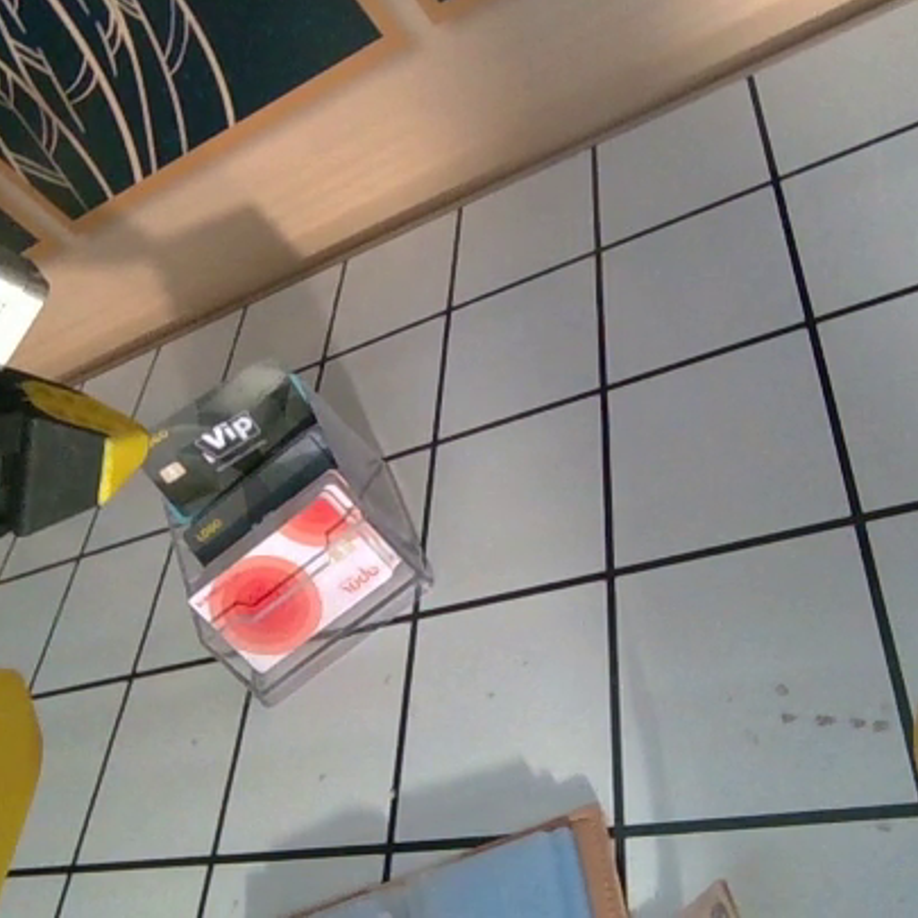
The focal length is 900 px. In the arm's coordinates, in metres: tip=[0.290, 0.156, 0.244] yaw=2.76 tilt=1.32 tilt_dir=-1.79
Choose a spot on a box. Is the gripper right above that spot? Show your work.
Box: pixel (298, 549)
Going straight down, the gripper lands: below the picture
Error right in the picture ~ -0.206 m
Error up in the picture ~ 0.210 m
Picture right, in the arm's axes = (cos(yaw), sin(yaw)) = (cos(2.76), sin(2.76)) = (-0.928, 0.372)
Picture up, in the arm's axes = (-sin(yaw), cos(yaw)) = (-0.372, -0.928)
Move = error right * picture right + error up * picture up = -0.206 * (-0.928, 0.372) + 0.210 * (-0.372, -0.928) = (0.113, -0.272) m
Goal = tip + move = (0.290, 0.156) + (0.113, -0.272) = (0.403, -0.116) m
Distance to move = sqrt(0.113**2 + (-0.272)**2) = 0.295 m
Lined up (within 0.02 m)? 0.295 >= 0.02, so no
